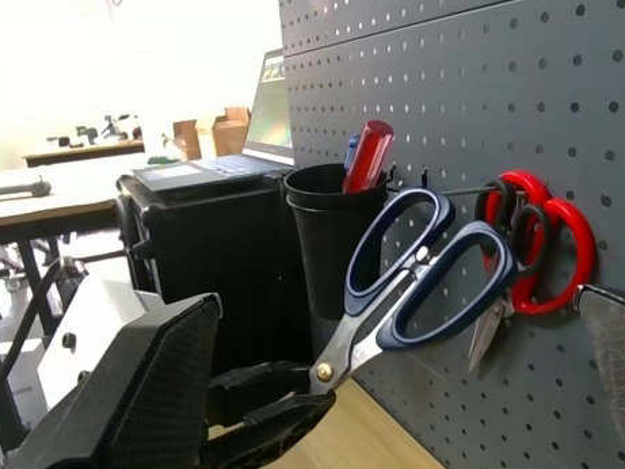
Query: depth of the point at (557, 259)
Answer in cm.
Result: 30.0 centimeters
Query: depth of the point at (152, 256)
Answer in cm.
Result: 77.4 centimeters
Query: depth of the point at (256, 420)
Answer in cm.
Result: 24.6 centimeters
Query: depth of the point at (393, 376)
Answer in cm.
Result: 53.6 centimeters
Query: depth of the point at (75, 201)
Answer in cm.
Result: 121.6 centimeters
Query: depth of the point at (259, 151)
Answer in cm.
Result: 107.6 centimeters
